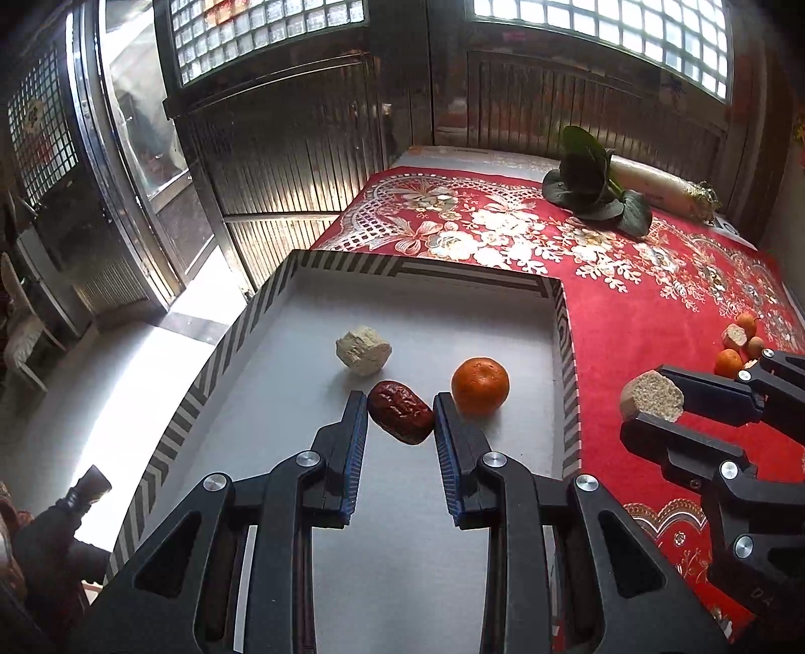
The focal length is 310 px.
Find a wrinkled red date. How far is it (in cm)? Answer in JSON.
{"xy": [395, 407], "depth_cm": 11.2}
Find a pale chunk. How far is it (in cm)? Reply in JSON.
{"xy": [361, 348], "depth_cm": 18.8}
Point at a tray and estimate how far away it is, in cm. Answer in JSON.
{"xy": [401, 580], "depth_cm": 11.8}
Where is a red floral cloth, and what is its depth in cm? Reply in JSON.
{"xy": [658, 301], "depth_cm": 23.3}
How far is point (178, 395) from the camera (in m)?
1.098
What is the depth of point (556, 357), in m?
0.190
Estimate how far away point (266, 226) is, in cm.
91.8
